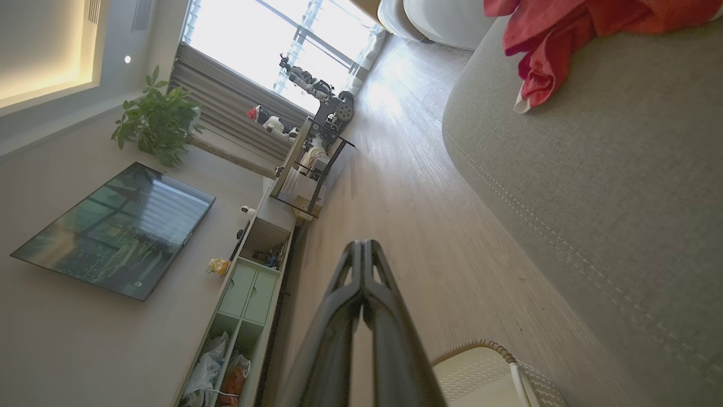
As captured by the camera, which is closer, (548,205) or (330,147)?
(548,205)

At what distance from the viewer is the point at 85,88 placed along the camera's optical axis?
106.19 inches

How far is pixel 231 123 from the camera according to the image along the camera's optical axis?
357.3 cm

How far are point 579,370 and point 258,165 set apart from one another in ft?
9.80

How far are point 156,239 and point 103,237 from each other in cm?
30.5

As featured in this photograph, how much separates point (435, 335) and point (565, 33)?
66.6 cm

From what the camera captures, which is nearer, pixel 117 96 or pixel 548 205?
pixel 548 205

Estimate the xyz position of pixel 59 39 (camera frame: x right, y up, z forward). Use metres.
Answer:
(-2.691, 1.457, 2.362)

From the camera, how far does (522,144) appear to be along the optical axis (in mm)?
314

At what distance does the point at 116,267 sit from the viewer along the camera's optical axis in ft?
5.80

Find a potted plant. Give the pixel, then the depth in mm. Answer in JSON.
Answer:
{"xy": [155, 119], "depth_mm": 2876}

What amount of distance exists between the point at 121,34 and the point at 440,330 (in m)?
4.15

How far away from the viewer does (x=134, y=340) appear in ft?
5.14

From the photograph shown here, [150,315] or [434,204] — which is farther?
[150,315]

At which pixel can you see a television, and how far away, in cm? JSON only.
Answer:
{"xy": [113, 229], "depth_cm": 194.6}

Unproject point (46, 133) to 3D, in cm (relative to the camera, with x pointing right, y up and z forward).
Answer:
(-270.9, 59.2, 231.2)

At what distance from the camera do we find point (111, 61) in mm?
2934

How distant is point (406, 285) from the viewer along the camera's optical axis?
2.959 ft

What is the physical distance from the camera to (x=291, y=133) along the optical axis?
327.6 cm

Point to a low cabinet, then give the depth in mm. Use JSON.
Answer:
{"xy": [242, 293], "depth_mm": 1760}
